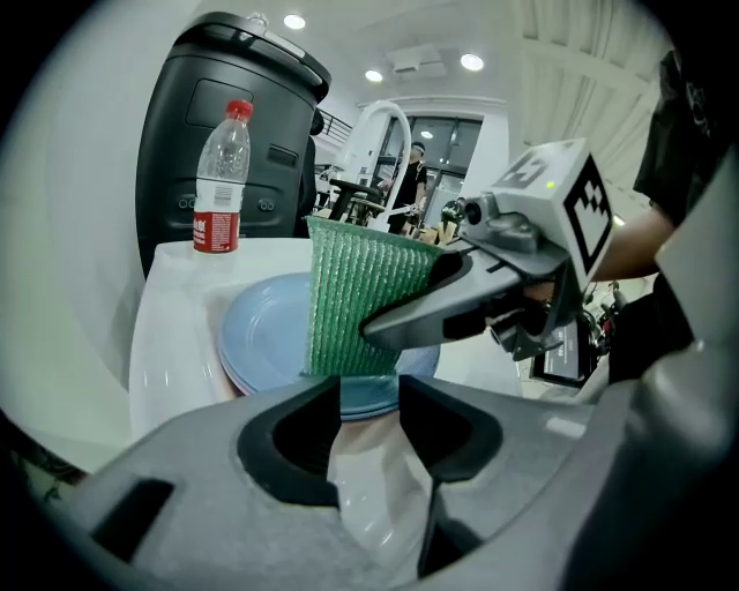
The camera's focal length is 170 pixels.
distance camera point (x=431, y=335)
4.5 inches

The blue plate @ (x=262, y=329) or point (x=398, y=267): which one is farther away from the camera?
The blue plate @ (x=262, y=329)

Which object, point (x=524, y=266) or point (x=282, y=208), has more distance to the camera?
Point (x=282, y=208)

